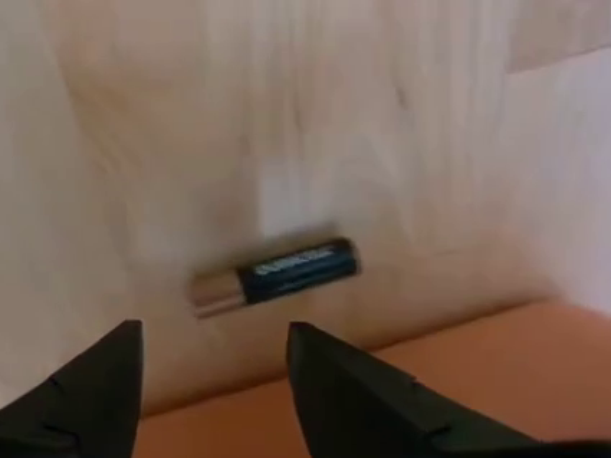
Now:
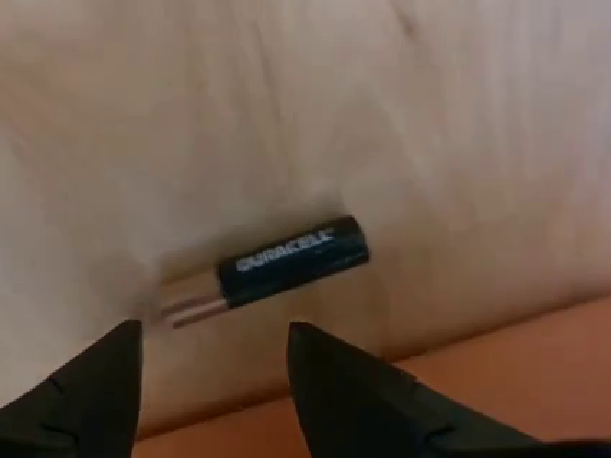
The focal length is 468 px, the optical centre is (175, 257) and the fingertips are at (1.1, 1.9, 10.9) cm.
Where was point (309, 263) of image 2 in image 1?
[314, 271]
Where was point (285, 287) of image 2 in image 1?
[292, 290]
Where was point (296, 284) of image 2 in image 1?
[301, 288]
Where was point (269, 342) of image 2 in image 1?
[273, 335]
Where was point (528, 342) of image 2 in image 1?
[468, 343]
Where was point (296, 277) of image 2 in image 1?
[303, 282]
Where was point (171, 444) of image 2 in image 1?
[182, 420]
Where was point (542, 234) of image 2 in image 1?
[483, 260]
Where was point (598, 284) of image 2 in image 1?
[517, 297]
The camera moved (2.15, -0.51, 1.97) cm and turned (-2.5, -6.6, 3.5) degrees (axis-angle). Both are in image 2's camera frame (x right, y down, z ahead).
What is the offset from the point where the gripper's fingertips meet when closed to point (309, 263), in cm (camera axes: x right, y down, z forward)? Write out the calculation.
In image 1: (314, 271)
Lens distortion: small
Without the rotation = (314, 271) rotated by (2.5, 6.6, -3.5) degrees = (375, 240)
Shift in x = 375 - 309 = 66 px
Pixels from centre = 375 - 175 = 200 px
Depth = (focal length · move right - pixels from centre · move ahead) / shift = (468 · 2.15 - 200 · 1.97) / 66 = (1006.2 - 394) / 66 = 612.2 / 66 = 9.3 cm
Right of the camera = (x - centre x) · depth / focal length = (309 - 175) · 9.3 / 468 = 2.7 cm
Down from the camera = (y - centre y) · depth / focal length = (263 - 257) · 9.3 / 468 = 0.1 cm
From the fingertips = (right, down, depth) - fingertips = (2.7, 0.1, 9.3) - (1.1, 1.9, 10.9) = (1.6, -1.8, -1.6) cm
Between the fingers? no
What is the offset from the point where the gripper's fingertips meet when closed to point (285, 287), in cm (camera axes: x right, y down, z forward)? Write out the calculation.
In image 1: (292, 290)
Lens distortion: small
Without the rotation = (292, 290) rotated by (2.5, 6.6, -3.5) degrees = (352, 261)
Shift in x = 352 - 285 = 67 px
Pixels from centre = 352 - 175 = 177 px
Depth = (focal length · move right - pixels from centre · move ahead) / shift = (468 · 2.15 - 177 · 1.97) / 67 = (1006.2 - 348.69) / 67 = 657.51 / 67 = 9.8 cm
Right of the camera = (x - centre x) · depth / focal length = (285 - 175) · 9.8 / 468 = 2.3 cm
Down from the camera = (y - centre y) · depth / focal length = (287 - 257) · 9.8 / 468 = 0.6 cm
From the fingertips = (right, down, depth) - fingertips = (2.3, 0.6, 9.8) - (1.1, 1.9, 10.9) = (1.2, -1.3, -1.1) cm
Between the fingers? maybe
